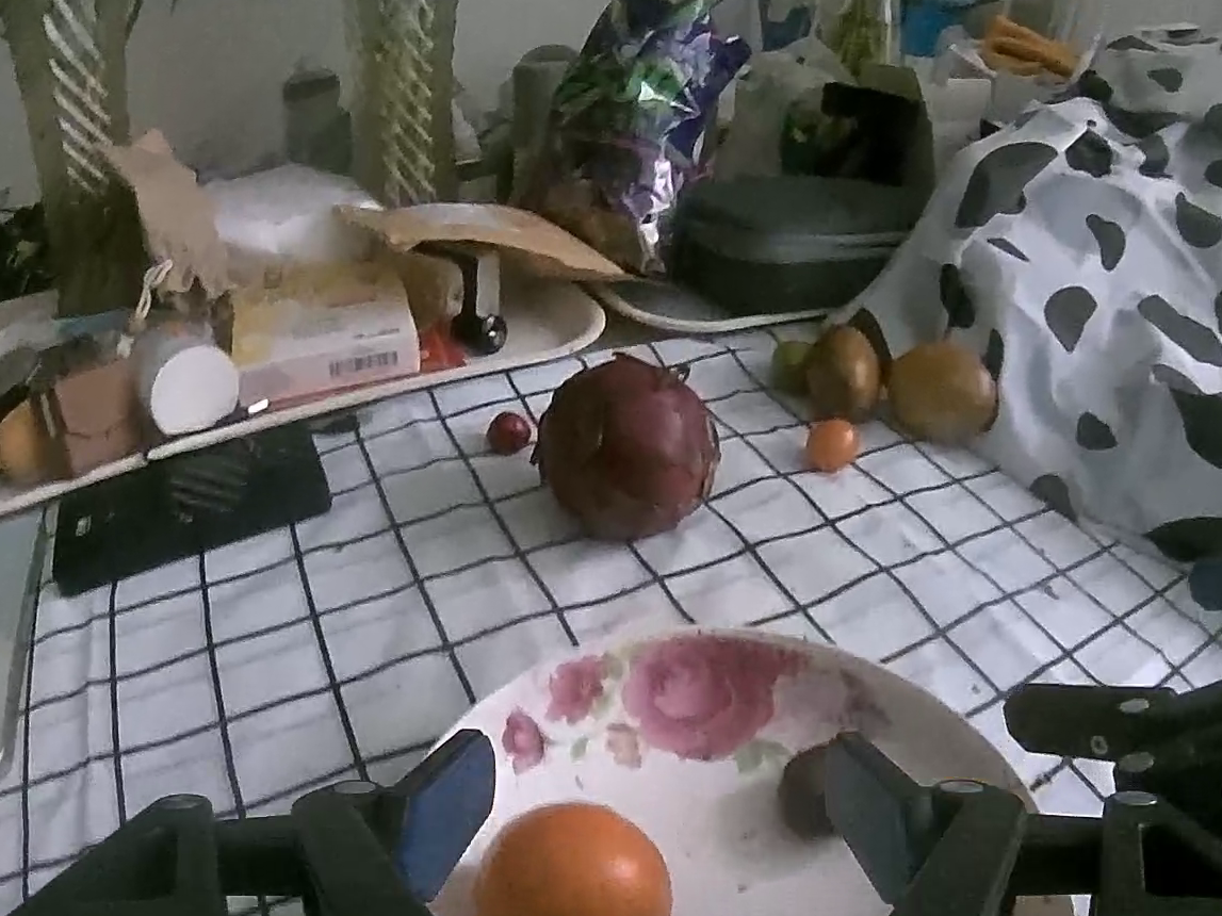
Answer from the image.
Input: I'd like to know the width of the large dark red fruit seen at <631, 454>. A rough figure will do.
Output: 7 cm
Input: How far is the tiny red fruit seen at <510, 432> from me, looking through this camera? A rough figure will do.
Output: 39 cm
Input: Compute the norm of the vector from the black wallet seen at <189, 507> to the tiny red fruit seen at <510, 432>. A rough figure will do.
Output: 17 cm
Input: Which of the two, the small dark fruit seen at <801, 795> or the black case, is further from the camera?
Output: the black case
Input: How far into the scene is the flowered white plate, counting from the camera? A rough figure will do.
Output: 27 cm
